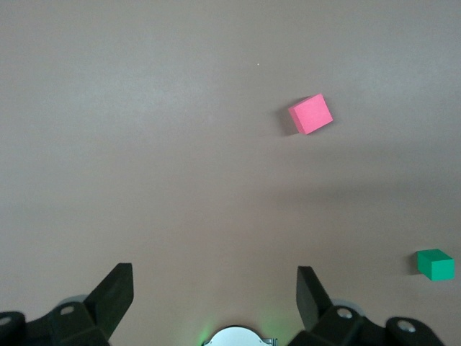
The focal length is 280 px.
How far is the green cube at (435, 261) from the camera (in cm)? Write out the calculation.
True size ≈ 7.4 cm
Endpoints: (435, 249), (435, 280)
Apparent size = 280 - 249 = 31 px
Distance = focal length × true size / apparent size = 280 × 7.4 / 31 = 66.8 cm
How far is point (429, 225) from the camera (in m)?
0.650
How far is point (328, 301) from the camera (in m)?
0.117
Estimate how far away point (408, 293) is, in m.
0.686
